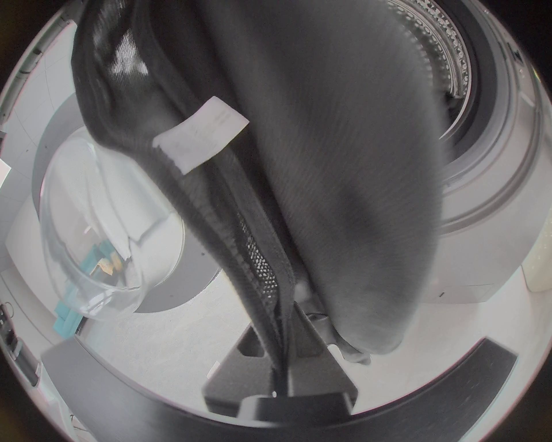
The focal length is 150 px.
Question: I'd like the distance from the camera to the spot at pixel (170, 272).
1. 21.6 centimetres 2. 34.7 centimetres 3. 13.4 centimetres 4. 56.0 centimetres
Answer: 1

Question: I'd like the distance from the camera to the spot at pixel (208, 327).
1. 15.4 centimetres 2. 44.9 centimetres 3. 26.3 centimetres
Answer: 2

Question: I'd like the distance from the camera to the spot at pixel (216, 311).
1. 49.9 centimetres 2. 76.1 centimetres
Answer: 1

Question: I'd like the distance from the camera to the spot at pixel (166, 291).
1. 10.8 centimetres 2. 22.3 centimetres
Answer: 2

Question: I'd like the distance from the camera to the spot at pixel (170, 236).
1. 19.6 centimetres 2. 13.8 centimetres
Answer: 1

